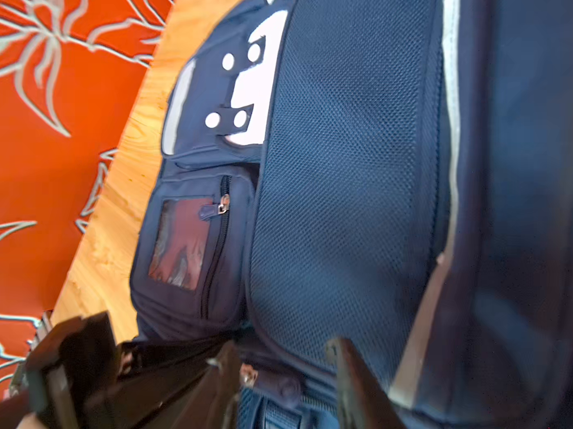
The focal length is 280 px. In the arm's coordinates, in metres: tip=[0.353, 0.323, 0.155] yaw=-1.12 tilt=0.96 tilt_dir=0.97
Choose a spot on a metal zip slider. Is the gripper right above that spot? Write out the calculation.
Metal zip slider: at (211, 210)
Going straight down, the gripper lands at: (349, 334)
Offset right in the image ≈ -0.127 m
Offset up in the image ≈ 0.085 m
Image right, in the arm's axes = (cos(yaw), sin(yaw)) = (cos(-1.12), sin(-1.12)) = (0.436, -0.900)
Image up, in the arm's axes = (-sin(yaw), cos(yaw)) = (0.900, 0.436)
Move = offset right × image right + offset up × image up = -0.127 × (0.436, -0.900) + 0.085 × (0.900, 0.436) = (0.021, 0.151) m
Goal = tip + move = (0.353, 0.323) + (0.021, 0.151) = (0.374, 0.474) m
Length of the move = √(0.021² + 0.151²) = 0.152 m
Lined up (within 0.02 m)? 0.152 ≥ 0.02, so no
